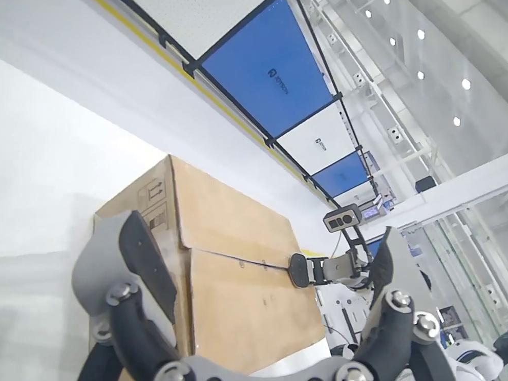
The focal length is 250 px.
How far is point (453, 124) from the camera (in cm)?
547.4
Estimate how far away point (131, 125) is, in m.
1.403
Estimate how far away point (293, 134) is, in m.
3.296
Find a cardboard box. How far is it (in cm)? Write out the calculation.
Position in the image: (226, 250)
Opposite edges: (157, 164), (279, 359)
Apparent size = √((279 - 157)² + (359 - 164)²) = 230 px
Real size ≈ 27.2 cm
Distance from the camera = focal length × real size / apparent size = 250 × 27.2 / 230 = 29.6 cm
